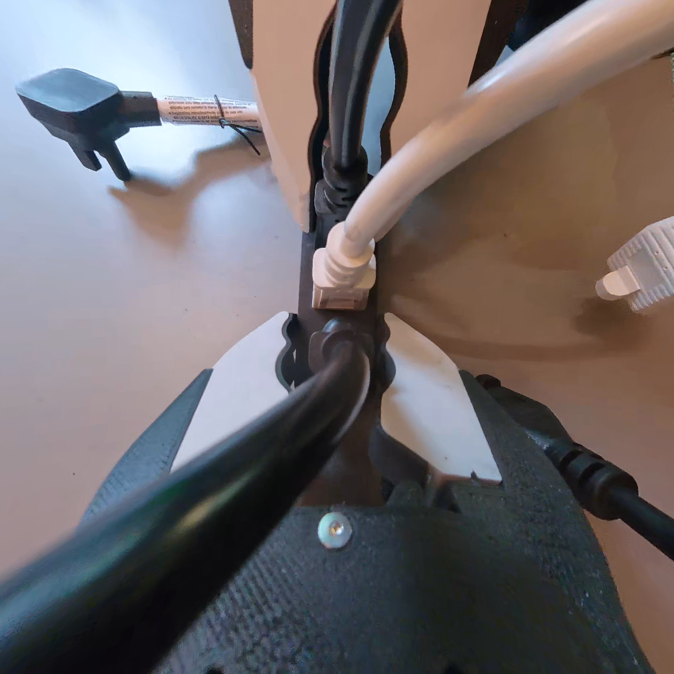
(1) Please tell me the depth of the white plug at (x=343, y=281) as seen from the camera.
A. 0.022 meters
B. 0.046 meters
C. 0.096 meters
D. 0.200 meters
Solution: C. 0.096 meters
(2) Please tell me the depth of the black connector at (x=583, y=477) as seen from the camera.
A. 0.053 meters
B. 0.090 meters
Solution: B. 0.090 meters
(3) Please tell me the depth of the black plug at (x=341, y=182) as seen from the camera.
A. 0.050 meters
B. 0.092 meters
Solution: B. 0.092 meters
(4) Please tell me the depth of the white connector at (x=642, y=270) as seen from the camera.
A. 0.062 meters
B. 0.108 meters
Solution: B. 0.108 meters
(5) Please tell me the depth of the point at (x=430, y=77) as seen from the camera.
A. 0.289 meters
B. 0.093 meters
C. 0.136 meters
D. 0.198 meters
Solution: B. 0.093 meters
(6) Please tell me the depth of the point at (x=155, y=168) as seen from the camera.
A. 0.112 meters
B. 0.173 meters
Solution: B. 0.173 meters
